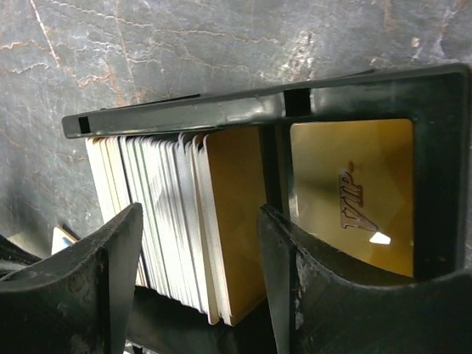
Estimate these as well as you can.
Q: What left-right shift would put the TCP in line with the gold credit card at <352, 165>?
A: 69 millimetres right
